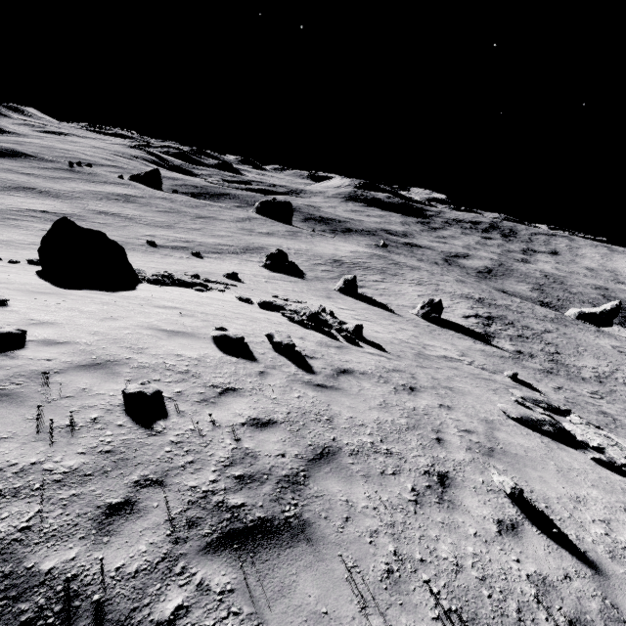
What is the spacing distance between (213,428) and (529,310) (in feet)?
178

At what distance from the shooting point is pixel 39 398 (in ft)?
13.7

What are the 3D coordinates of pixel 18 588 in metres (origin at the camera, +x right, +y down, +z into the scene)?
(-2.22, 2.08, 2.36)

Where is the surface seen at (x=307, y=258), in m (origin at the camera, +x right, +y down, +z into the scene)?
(-0.85, -8.62, 49.72)

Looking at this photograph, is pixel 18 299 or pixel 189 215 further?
pixel 189 215

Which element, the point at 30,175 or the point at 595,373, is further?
the point at 30,175

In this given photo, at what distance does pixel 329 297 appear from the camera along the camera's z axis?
29.4 m

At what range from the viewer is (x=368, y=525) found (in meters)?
3.93

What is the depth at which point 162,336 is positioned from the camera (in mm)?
7441

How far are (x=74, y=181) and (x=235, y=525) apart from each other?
102454 mm

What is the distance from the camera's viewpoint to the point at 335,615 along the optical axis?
9.34 feet

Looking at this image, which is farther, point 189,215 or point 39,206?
point 189,215

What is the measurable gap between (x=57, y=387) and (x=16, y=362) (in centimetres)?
99

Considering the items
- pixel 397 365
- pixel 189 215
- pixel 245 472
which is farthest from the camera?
pixel 189 215

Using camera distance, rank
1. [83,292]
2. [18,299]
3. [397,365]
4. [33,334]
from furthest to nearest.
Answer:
[397,365] → [83,292] → [18,299] → [33,334]

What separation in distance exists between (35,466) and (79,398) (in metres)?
1.32

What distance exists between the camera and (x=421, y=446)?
6230 mm

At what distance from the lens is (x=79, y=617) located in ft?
7.60

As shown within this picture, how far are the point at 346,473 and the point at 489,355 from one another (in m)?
22.2

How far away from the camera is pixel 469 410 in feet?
30.3

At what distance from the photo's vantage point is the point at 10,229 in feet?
112

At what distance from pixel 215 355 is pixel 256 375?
1.15 meters

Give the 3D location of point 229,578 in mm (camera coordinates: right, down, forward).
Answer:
(-760, 2414, 2846)
